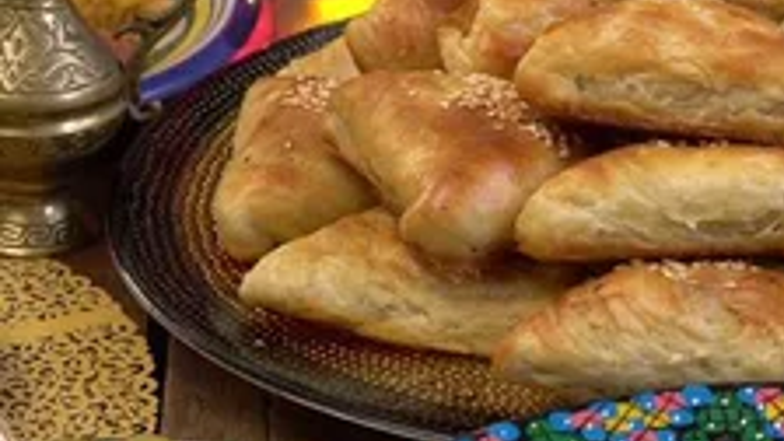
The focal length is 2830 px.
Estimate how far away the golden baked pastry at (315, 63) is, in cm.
139.0
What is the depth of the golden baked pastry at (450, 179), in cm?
120.9
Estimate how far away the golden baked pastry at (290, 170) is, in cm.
126.8
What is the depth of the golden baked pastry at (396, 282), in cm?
119.6
